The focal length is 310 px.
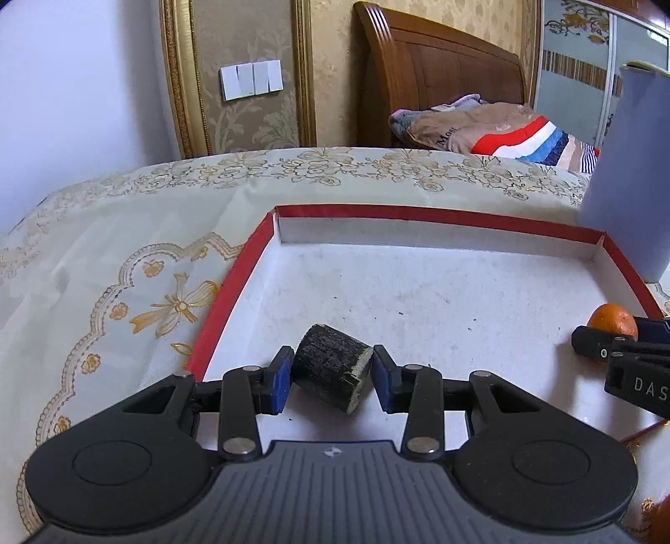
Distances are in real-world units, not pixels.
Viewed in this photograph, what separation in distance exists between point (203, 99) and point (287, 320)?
0.69 meters

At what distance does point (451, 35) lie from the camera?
3.482 feet

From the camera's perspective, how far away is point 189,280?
8.95 inches

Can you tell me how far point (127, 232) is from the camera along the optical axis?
29.7cm

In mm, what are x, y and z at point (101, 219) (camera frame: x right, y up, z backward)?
(-304, 79, -327)

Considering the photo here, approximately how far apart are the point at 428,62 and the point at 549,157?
0.69m

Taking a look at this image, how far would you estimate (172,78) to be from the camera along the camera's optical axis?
1.754ft

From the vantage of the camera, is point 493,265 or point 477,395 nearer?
point 477,395

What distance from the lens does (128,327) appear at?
0.20 m

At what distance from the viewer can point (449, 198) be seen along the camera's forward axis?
1.085 feet

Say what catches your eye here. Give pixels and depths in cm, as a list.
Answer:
- patterned tablecloth (126,259): 25.9 cm
- red-rimmed white tray (419,214): 24.1 cm

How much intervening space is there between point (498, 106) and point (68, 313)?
170.1 cm

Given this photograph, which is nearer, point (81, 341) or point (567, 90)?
point (81, 341)

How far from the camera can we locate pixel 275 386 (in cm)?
10.1

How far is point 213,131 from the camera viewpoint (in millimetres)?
690

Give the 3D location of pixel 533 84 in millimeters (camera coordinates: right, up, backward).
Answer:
(1984, 1913, -2175)

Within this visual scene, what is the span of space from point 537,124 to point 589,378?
161.7 centimetres

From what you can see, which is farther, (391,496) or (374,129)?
(374,129)
